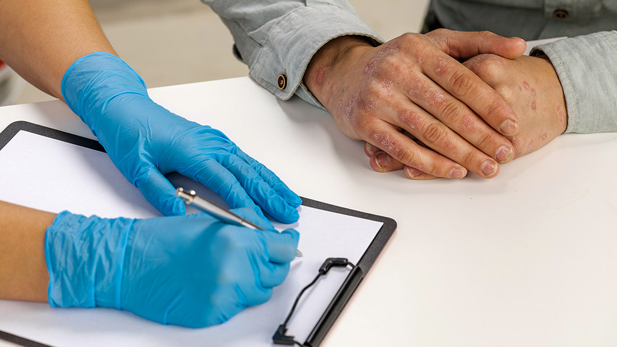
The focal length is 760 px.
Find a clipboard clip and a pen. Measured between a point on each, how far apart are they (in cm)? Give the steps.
Clipboard clip: at (322, 272), depth ≈ 59.0 cm
Pen: at (217, 211), depth ≈ 54.1 cm
Difference across the image ≈ 9.1 cm
Depth difference = 59.0 − 54.1 = 4.9 cm
Total distance = √(difference across the image² + depth difference²) = √(9.1² + 4.9²) = 10.3 cm
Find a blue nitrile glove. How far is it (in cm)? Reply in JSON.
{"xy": [165, 266], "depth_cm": 57.1}
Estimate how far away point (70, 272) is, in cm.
57.7
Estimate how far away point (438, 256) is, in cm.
61.2
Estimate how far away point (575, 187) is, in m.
0.672
